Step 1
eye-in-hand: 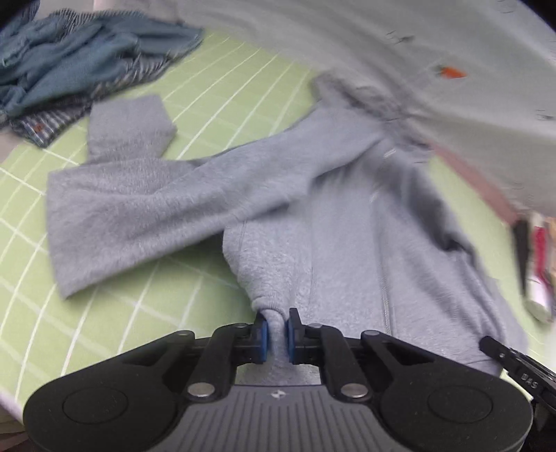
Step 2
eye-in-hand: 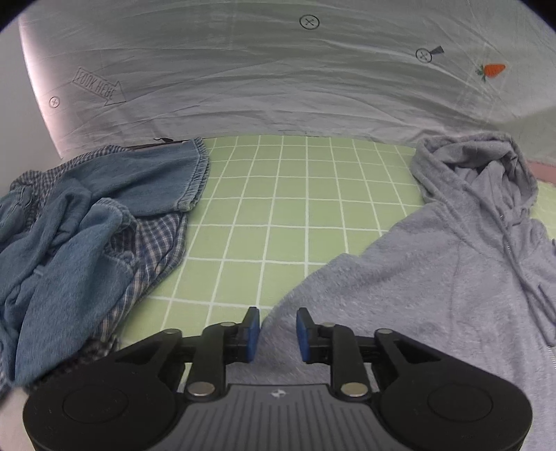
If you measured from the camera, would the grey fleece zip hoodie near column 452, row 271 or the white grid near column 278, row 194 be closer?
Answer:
The grey fleece zip hoodie
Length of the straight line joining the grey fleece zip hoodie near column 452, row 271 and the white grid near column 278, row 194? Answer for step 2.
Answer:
207 millimetres
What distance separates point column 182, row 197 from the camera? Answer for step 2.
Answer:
281 millimetres
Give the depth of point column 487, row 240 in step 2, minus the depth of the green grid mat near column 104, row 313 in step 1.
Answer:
61 millimetres
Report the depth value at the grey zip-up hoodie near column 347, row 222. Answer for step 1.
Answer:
282 millimetres
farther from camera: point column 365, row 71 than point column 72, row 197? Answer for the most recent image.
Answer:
Yes
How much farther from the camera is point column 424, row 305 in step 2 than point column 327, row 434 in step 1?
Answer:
144 millimetres
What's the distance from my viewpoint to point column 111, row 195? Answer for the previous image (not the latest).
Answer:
169 millimetres
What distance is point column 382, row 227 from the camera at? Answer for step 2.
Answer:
258 millimetres
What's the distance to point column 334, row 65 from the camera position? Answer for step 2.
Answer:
330 millimetres
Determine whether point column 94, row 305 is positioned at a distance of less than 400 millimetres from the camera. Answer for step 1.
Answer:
Yes
